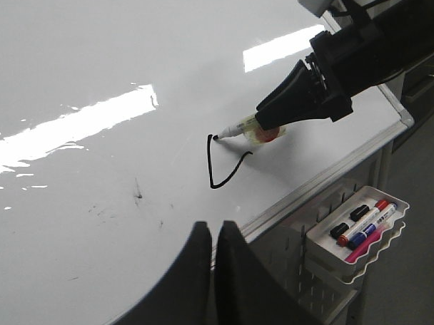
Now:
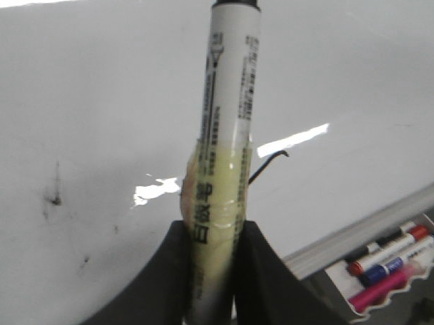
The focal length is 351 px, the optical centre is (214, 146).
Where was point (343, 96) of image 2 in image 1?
hidden
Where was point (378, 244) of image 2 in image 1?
[354, 220]
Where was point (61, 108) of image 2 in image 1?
[129, 153]
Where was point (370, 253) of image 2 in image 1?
[349, 227]
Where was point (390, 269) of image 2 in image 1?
[366, 232]
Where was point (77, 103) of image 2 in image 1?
[136, 149]
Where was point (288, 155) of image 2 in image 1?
[252, 153]
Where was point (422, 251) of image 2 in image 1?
[386, 215]
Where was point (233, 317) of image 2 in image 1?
moved
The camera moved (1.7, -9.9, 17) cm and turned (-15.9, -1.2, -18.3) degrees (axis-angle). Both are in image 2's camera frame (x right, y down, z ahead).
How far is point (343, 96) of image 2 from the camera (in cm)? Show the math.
Same point in image 1: hidden, so can't triangulate
Estimated depth ≈ 28.0 cm
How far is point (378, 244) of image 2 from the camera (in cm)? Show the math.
Same point in image 1: (354, 220)
Lens distortion: small
Corrected for the turn = (354, 220) rotated by (15.9, 1.2, 18.3) degrees = (343, 163)
Shift in y = 163 − 244 = -81 px
Pixels from centre = 163 − 146 = 17 px
Depth = (focal length × move down − pixels from centre × move ahead) ÷ shift = (351 × (-9.9) − 17 × 17) ÷ (-81) = (-3474.9 − 289) ÷ (-81) = -3763.9 ÷ (-81) = 46.5 cm
